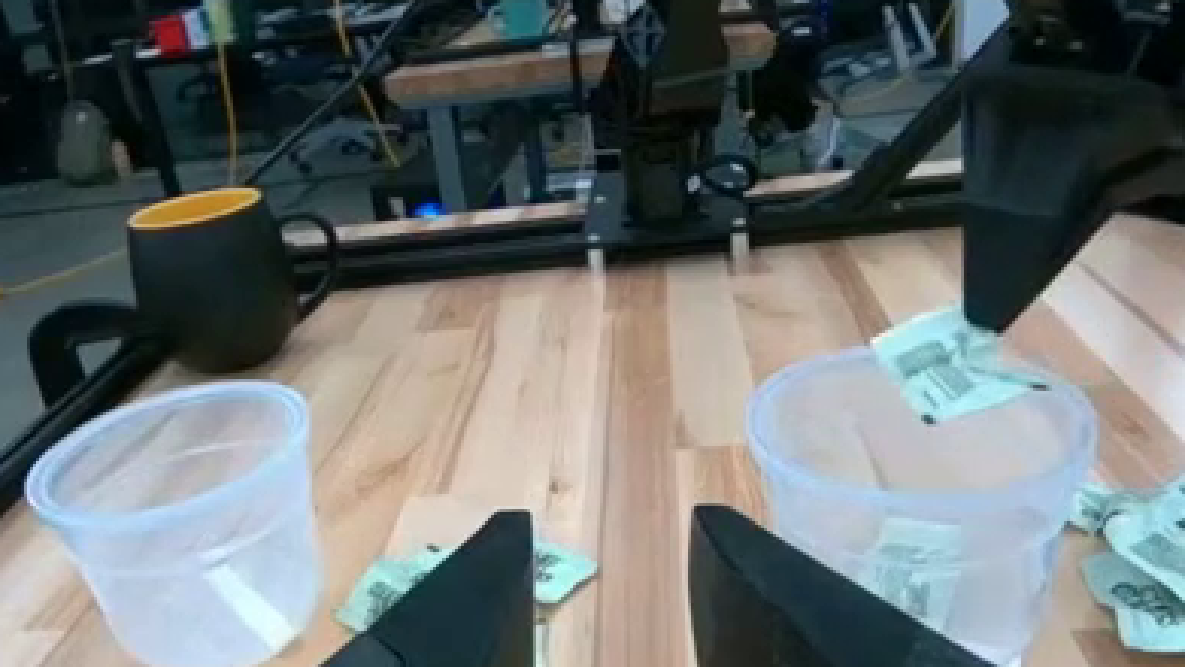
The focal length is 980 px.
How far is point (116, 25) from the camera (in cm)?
463.0
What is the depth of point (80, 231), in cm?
465.3
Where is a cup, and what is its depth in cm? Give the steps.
Pixel: (925, 507)
Endpoints: (746, 431), (1058, 531)
Apparent size = sqrt((1058 - 746)^2 + (531 - 431)^2) = 328 px
Real size ≈ 9.2 cm
Depth = focal length * real size / apparent size = 980 * 9.2 / 328 = 27.5 cm
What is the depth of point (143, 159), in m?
5.112
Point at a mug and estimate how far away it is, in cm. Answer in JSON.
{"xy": [216, 301], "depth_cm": 62.3}
